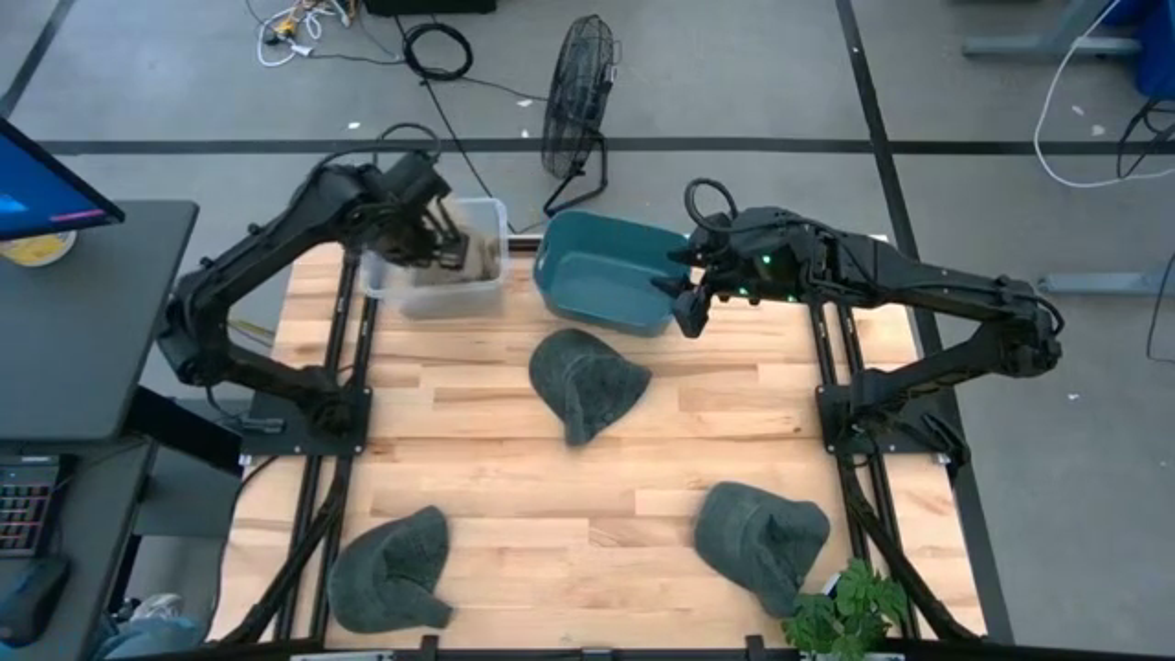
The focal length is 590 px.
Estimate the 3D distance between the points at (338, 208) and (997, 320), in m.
0.737
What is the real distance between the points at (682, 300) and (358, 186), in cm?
39.7
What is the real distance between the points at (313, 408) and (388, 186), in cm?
39.2
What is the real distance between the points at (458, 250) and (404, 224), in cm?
8.0
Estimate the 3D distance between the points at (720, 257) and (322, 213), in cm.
45.0
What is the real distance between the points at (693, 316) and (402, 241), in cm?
39.6
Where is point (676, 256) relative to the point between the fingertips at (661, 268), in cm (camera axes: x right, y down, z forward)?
2.0, -1.8, 0.0
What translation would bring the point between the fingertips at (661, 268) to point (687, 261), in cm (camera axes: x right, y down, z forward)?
3.5, -1.0, 0.0
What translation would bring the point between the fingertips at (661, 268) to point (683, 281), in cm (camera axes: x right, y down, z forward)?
1.7, 2.4, -7.8
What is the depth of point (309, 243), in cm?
66.9
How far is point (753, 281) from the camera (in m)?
0.687
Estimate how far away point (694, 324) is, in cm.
69.9
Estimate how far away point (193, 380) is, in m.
0.673
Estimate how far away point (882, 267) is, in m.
0.623
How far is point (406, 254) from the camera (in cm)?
81.6
